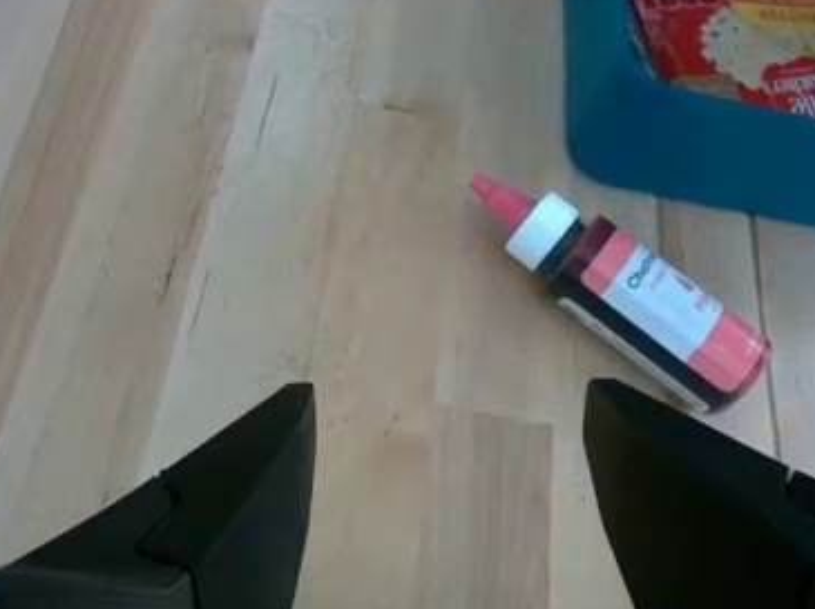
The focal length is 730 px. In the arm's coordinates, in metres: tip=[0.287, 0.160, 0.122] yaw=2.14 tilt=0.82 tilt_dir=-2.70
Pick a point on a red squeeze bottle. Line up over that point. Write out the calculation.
Red squeeze bottle: at (612, 282)
Where the gripper would land: (380, 541)
Offset right in the picture ~ 0.075 m
Offset up in the picture ~ 0.082 m
Picture right, in the arm's axes = (cos(yaw), sin(yaw)) = (cos(2.14), sin(2.14)) = (-0.539, 0.842)
Picture up, in the arm's axes = (-sin(yaw), cos(yaw)) = (-0.842, -0.539)
Move = offset right * picture right + offset up * picture up = 0.075 * (-0.539, 0.842) + 0.082 * (-0.842, -0.539) = (-0.109, 0.019) m
Goal = tip + move = (0.287, 0.160) + (-0.109, 0.019) = (0.178, 0.179) m
Length of the move = sqrt((-0.109)**2 + 0.019**2) = 0.111 m
Lined up to begin with (within 0.02 m)? 0.111 >= 0.02, so no
